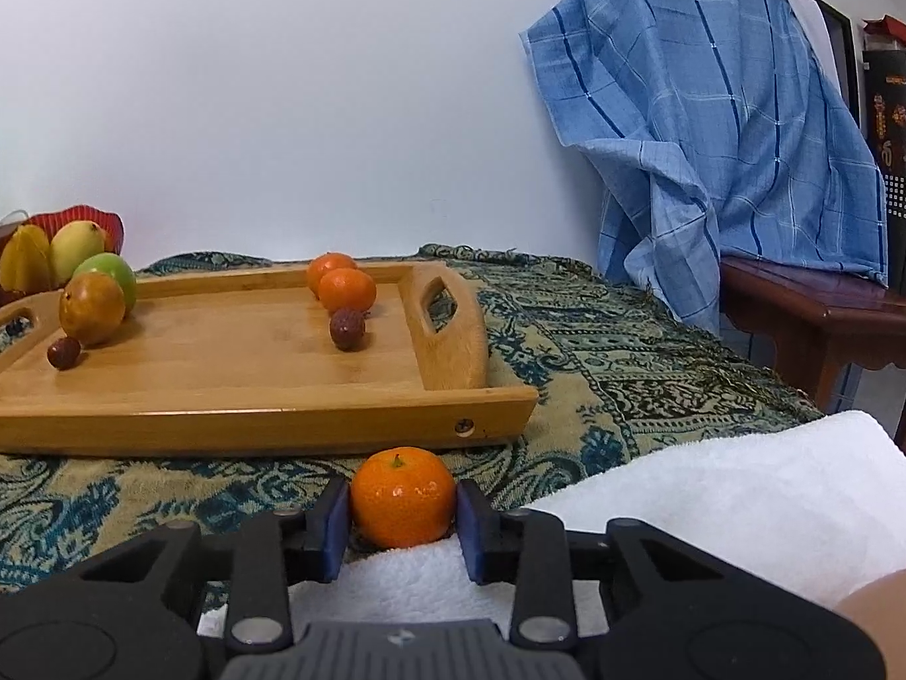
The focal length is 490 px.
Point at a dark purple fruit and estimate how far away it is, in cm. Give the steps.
Position in the image: (348, 323)
Endpoints: (345, 351), (348, 308)
Apparent size = √((348 - 345)² + (351 - 308)²) = 43 px
Physical size ≈ 2.6 cm
Depth = focal length · physical size / apparent size = 490 · 2.6 / 43 = 29.6 cm
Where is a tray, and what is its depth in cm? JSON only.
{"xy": [219, 364], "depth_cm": 27.7}
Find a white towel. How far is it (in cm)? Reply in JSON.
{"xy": [803, 538], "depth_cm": 13.0}
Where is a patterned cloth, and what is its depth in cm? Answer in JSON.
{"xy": [627, 382], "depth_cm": 27.5}
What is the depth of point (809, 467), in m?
0.162
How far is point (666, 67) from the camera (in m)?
0.542
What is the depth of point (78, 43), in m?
0.588
